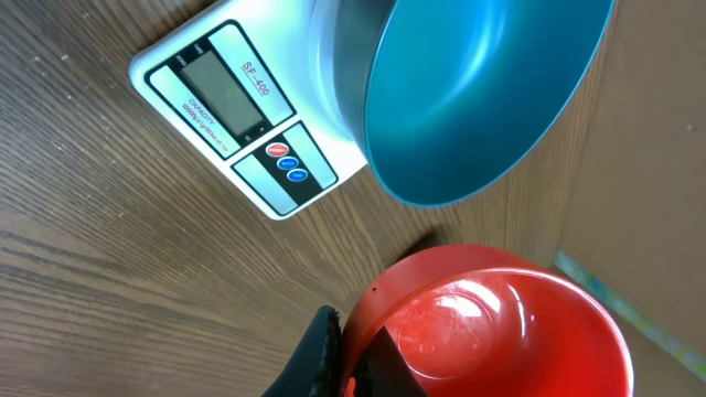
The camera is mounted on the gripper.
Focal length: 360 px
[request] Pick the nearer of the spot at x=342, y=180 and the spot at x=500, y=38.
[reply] spot at x=500, y=38
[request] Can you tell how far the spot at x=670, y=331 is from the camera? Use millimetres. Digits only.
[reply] 699
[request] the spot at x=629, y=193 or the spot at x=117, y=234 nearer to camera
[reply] spot at x=117, y=234
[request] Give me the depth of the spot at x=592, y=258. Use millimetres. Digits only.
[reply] 752
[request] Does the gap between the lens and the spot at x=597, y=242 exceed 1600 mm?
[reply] no
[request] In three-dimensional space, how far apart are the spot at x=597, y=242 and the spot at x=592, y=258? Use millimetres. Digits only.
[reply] 67
